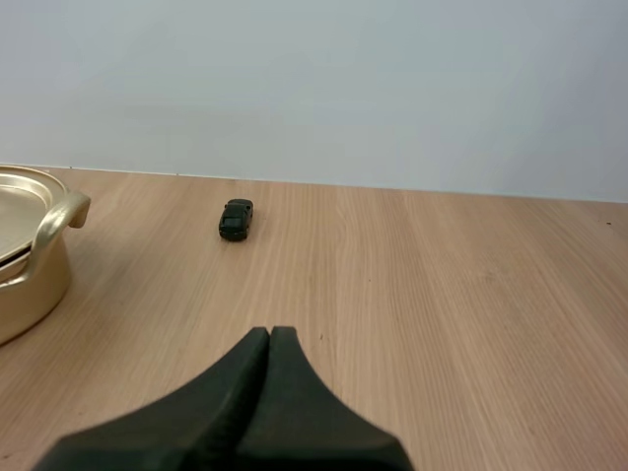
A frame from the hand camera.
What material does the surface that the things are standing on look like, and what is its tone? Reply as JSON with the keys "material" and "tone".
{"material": "wood", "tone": "light brown"}
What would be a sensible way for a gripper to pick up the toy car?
Gently pinch it by its sides
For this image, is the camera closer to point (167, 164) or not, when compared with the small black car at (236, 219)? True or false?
False.
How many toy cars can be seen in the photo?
Just one
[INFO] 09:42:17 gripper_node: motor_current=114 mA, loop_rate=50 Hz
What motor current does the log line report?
The log line reports a motor current of 114 mA.
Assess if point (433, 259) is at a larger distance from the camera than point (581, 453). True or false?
True.
